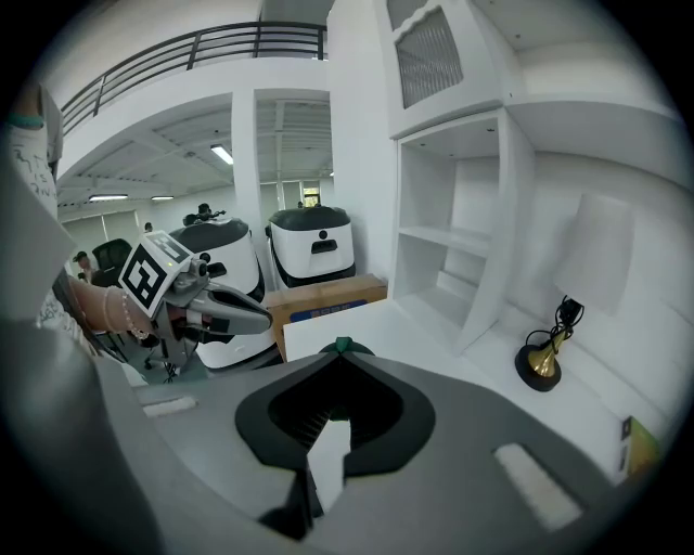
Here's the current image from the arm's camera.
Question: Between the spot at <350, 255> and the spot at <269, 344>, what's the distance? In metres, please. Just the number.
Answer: 0.812

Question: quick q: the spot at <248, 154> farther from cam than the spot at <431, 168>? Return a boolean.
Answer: True

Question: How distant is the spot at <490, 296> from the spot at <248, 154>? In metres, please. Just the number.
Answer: 1.895

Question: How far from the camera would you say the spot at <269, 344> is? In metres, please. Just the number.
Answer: 0.982

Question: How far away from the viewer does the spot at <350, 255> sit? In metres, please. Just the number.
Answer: 1.116

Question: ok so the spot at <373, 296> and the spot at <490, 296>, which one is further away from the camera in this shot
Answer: spot at <373, 296>

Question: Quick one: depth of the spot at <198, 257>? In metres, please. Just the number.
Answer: 0.629

